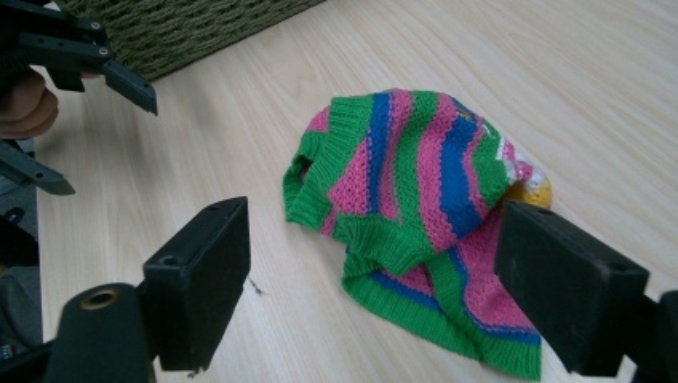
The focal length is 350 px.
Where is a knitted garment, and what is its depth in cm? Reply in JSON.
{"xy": [405, 169], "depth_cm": 20.1}
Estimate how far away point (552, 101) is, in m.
0.252
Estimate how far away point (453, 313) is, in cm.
19.1
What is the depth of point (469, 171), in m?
0.184
